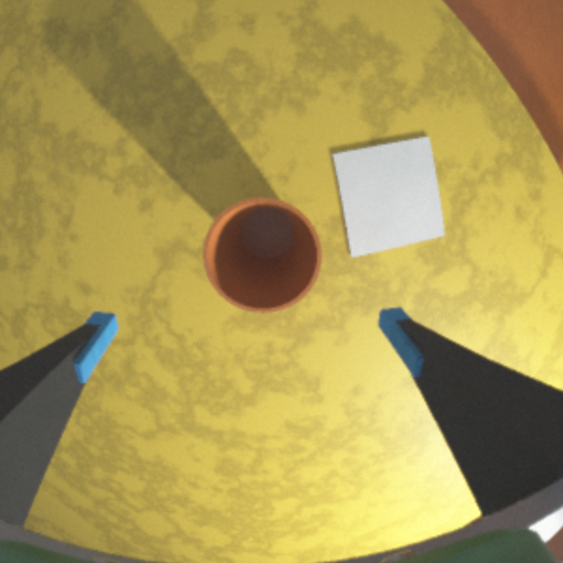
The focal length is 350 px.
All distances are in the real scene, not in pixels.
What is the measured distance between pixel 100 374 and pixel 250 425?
0.182 m

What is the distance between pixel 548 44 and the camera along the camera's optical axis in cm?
79.1

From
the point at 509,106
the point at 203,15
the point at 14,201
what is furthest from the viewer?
the point at 14,201

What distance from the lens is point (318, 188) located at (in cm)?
30.8

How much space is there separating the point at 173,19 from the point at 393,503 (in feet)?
2.194

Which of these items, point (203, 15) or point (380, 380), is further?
point (380, 380)

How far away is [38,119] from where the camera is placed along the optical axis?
0.285 meters

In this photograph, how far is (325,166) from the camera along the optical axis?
0.302m

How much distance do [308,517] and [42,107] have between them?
0.628 metres

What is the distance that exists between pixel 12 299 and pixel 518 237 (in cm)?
59.3

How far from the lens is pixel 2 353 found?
0.373 metres

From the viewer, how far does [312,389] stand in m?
0.370

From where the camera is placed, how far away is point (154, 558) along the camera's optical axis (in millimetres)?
503

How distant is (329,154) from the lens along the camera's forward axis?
0.981ft

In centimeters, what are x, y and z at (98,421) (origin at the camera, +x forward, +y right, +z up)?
(39.5, -22.7, -19.6)

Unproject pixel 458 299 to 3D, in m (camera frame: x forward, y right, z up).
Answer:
(0.342, 0.186, -0.027)
